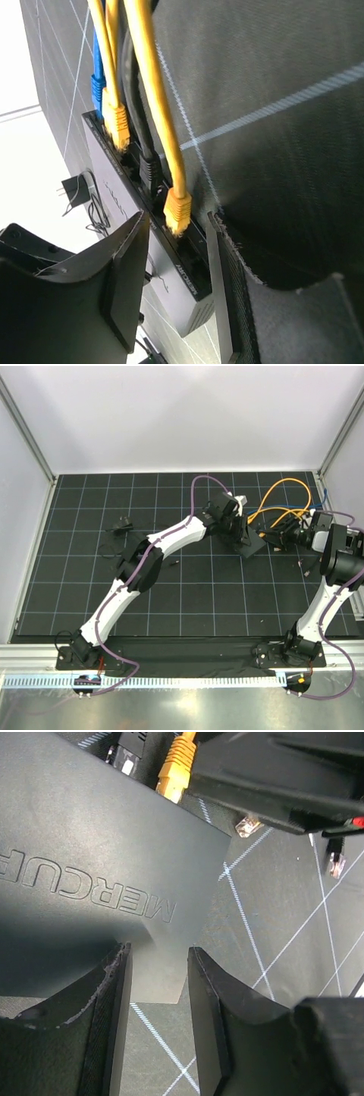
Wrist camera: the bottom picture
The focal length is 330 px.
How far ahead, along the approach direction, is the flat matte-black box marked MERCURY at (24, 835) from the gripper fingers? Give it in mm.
Approximately 14 mm.
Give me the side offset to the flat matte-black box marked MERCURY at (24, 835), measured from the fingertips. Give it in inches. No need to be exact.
Left by 2 in.
